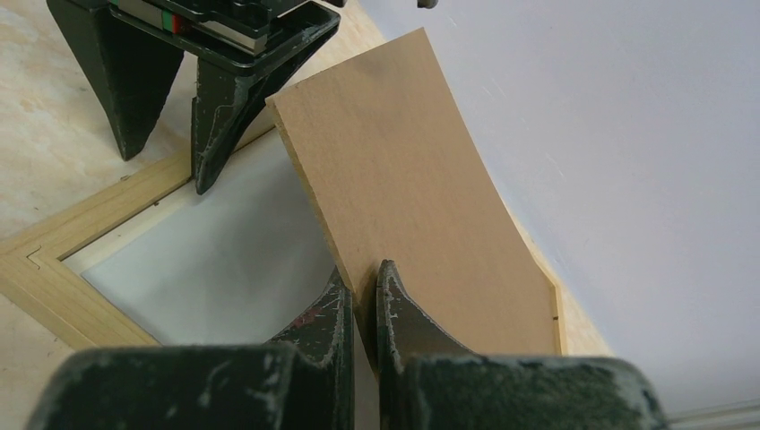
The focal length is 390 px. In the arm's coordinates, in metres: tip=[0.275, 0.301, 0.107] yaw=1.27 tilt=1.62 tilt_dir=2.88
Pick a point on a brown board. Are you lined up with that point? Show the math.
Brown board: pixel (410, 208)
Spot straight below the gripper: (255, 347)
Gap right in the image ~ 0.025 m
Gap up in the image ~ 0.051 m
Image right, in the arm's axes = (cos(yaw), sin(yaw)) = (cos(1.27), sin(1.27)) = (0.296, 0.955)
Image up, in the arm's axes = (-sin(yaw), cos(yaw)) = (-0.955, 0.296)
Move = gap right * image right + gap up * image up = 0.025 * (0.296, 0.955) + 0.051 * (-0.955, 0.296) = (-0.041, 0.039) m
New position = tip + move = (0.275, 0.301) + (-0.041, 0.039) = (0.234, 0.340) m
Length of the move = sqrt((-0.041)**2 + 0.039**2) = 0.057 m
Lined up (within 0.02 m)? 0.057 >= 0.02, so no
